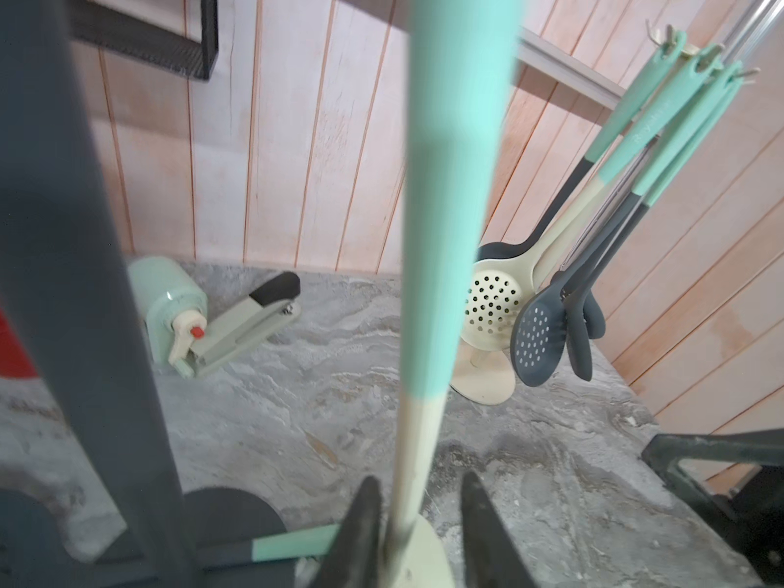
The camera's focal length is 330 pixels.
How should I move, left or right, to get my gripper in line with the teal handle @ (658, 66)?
right
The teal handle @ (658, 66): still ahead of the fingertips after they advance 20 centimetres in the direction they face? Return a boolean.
true
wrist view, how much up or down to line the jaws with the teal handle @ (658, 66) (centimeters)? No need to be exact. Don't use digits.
up thirteen centimetres
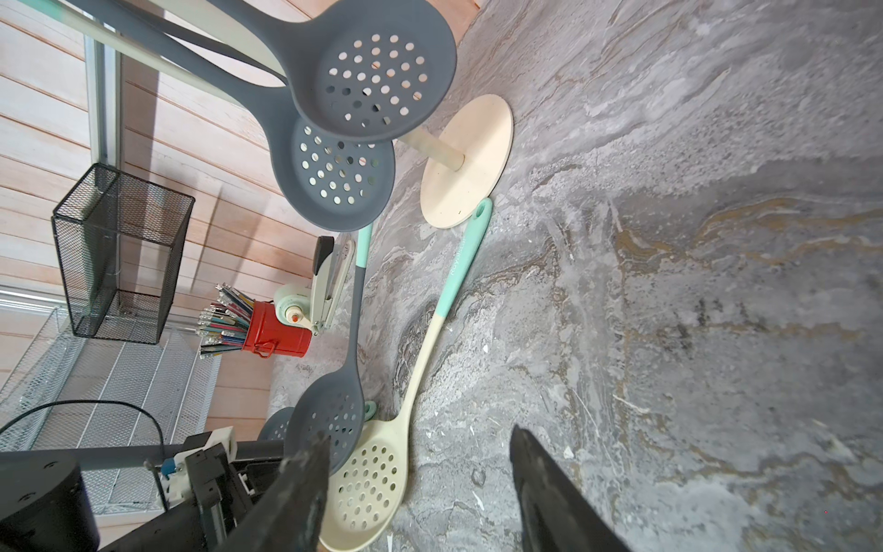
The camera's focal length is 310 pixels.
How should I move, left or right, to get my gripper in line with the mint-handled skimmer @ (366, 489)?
left
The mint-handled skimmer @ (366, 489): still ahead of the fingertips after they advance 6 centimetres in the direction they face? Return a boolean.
true
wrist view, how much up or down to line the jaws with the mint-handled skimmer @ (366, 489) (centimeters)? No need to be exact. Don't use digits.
down twenty-two centimetres
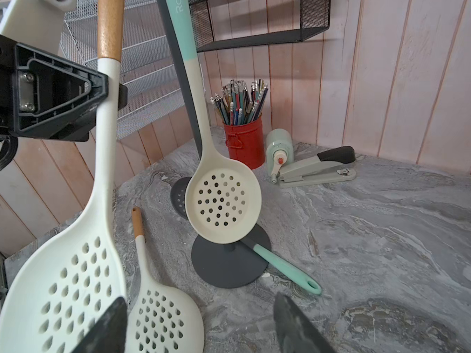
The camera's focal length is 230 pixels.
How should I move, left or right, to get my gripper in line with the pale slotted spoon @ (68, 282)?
left
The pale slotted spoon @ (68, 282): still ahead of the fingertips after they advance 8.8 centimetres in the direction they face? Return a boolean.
false
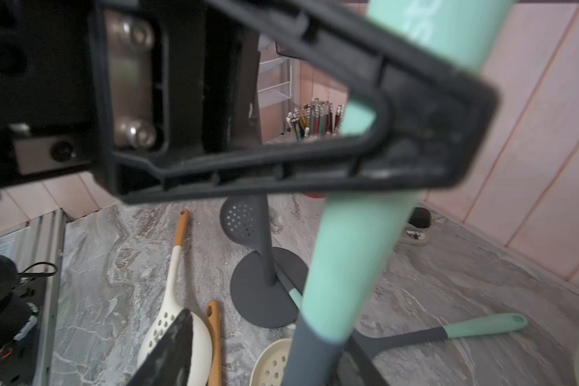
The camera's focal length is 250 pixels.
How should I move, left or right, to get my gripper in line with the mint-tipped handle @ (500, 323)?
right
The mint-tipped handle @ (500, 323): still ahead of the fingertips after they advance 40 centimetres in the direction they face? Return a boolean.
false
